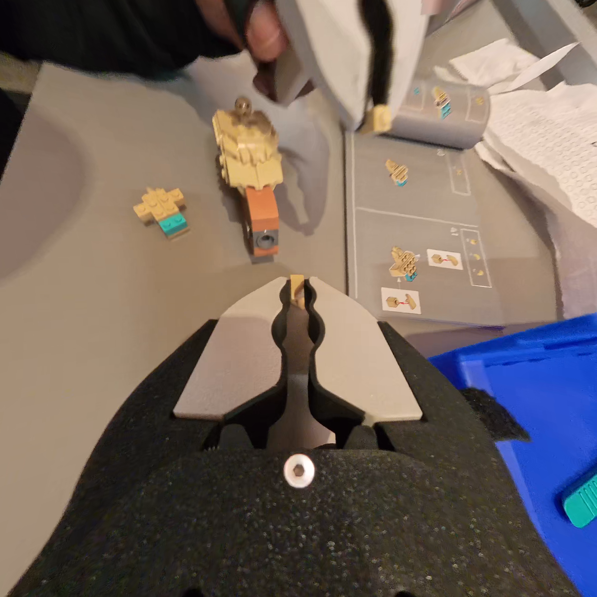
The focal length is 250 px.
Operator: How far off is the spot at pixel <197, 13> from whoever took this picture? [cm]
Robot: That's 17.7cm.
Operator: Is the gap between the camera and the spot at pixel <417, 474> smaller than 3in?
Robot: Yes.
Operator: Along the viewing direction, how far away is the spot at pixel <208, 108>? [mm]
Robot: Estimated at 230mm.
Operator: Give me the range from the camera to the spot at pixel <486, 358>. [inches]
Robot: About 5.3in.
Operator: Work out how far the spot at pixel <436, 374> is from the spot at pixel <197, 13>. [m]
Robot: About 0.271m apart.
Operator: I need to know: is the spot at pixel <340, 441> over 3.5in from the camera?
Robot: Yes.
